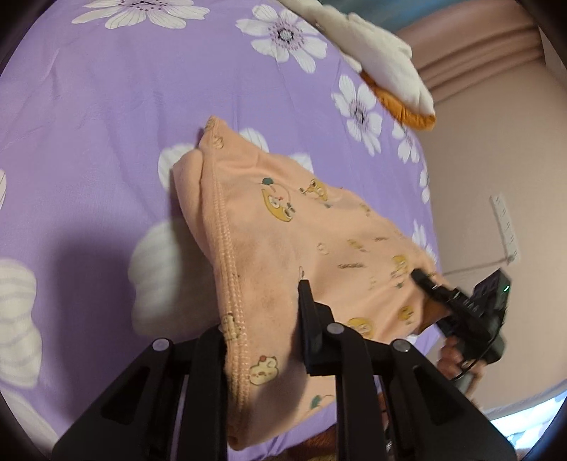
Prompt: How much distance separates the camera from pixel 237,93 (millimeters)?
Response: approximately 223 mm

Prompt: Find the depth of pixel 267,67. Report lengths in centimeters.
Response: approximately 29.2 cm

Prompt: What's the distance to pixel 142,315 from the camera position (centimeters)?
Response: approximately 10.3 cm

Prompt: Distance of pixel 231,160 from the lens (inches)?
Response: approximately 6.3 in

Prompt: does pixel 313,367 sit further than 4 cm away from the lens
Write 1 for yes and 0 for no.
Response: 1

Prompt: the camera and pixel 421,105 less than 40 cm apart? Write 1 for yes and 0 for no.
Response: 0

